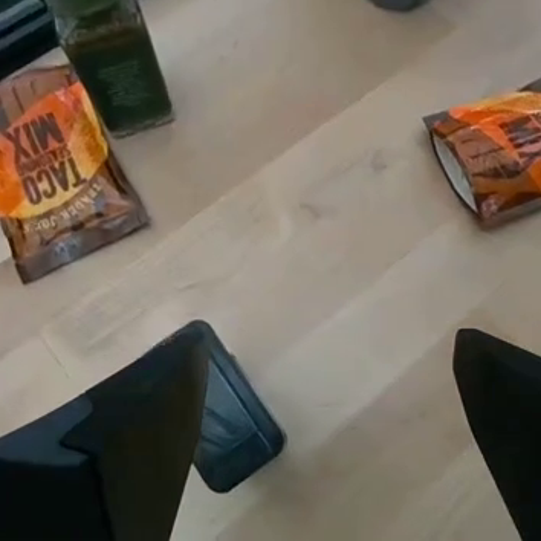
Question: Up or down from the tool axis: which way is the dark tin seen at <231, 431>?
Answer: It's down.

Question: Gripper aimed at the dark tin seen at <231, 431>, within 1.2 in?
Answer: No

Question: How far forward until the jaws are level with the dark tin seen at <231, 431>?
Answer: I'd say 4.6 cm.

